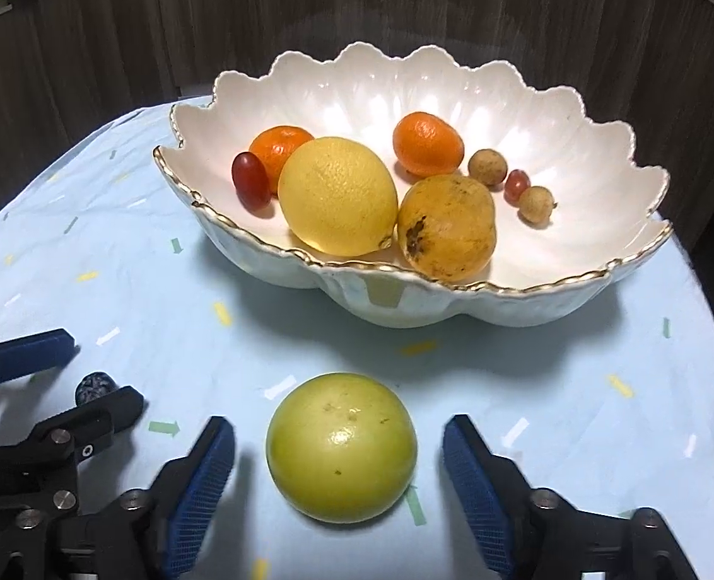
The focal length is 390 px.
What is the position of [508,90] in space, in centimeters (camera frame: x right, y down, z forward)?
(12.4, -16.4, 27.0)

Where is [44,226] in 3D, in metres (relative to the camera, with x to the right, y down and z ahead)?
(-0.238, -0.055, 0.226)

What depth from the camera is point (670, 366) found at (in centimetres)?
15.1

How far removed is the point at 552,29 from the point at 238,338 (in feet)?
1.855

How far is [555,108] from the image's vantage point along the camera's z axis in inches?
9.76

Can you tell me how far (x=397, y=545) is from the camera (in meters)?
0.110

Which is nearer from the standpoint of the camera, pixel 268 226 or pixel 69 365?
pixel 69 365

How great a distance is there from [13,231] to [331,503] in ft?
1.039

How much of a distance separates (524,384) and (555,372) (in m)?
0.018

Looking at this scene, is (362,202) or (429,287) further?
(362,202)

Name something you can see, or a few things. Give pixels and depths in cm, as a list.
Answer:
- round green fruit (342, 446): 9.7 cm

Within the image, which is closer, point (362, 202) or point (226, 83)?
point (362, 202)

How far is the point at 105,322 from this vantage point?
0.172m

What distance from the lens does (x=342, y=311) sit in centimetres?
18.1

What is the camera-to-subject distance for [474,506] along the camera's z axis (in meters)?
0.087

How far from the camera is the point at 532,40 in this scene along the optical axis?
42.9 centimetres

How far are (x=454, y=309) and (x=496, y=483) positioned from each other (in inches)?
2.39

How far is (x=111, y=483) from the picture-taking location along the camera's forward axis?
11.7 cm
